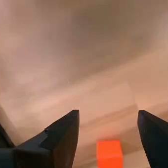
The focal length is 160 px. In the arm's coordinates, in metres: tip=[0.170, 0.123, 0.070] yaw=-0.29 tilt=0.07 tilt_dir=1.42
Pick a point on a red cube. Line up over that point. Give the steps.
Red cube: at (109, 157)
Going straight down, the gripper lands at: (106, 86)
Gap right in the image ≈ 0.004 m
Gap up in the image ≈ -0.082 m
Image right, in the arm's axes = (cos(yaw), sin(yaw)) = (cos(-0.29), sin(-0.29)) = (0.958, -0.286)
Image up, in the arm's axes = (-sin(yaw), cos(yaw)) = (0.286, 0.958)
Move = gap right × image right + gap up × image up = 0.004 × (0.958, -0.286) + (-0.082) × (0.286, 0.958) = (-0.020, -0.080) m
Target = tip + move = (0.170, 0.123) + (-0.020, -0.080) = (0.150, 0.043) m
Length of the move = √((-0.020)² + (-0.080)²) = 0.082 m
Lined up before the move (within 0.02 m)? 0.082 ≥ 0.02, so no
